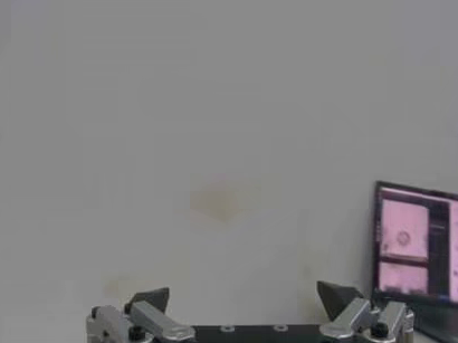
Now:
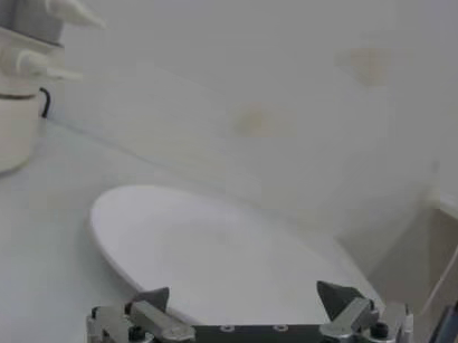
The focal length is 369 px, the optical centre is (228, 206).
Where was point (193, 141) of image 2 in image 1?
[62, 317]
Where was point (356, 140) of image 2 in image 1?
[226, 267]
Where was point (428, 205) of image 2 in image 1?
[315, 306]
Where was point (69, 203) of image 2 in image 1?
out of view
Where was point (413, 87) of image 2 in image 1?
[262, 206]
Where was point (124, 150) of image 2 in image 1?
out of view
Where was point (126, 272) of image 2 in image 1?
out of view
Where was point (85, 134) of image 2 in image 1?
out of view
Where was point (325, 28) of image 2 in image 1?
[164, 178]
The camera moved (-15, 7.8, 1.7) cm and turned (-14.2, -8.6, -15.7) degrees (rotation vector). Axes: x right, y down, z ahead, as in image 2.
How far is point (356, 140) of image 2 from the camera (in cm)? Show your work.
Same point in image 1: (226, 267)
Lens distortion: small
Corrected for the turn = (226, 267) rotated by (14.2, 8.6, 15.7) degrees = (277, 181)
Parallax in x = 277 - 356 = -79 px
Pixels from centre = 277 - 228 = 49 px
Depth = (focal length · move right - pixels from centre · move ahead) / parallax = (369 · (-15) - 49 · 1.7) / (-79) = (-5535 - 83.3) / (-79) = -5618.3 / (-79) = 71.1 cm
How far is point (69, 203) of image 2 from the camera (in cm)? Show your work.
Same point in image 1: out of view, so can't triangulate
Estimated depth ≈ 40.7 cm
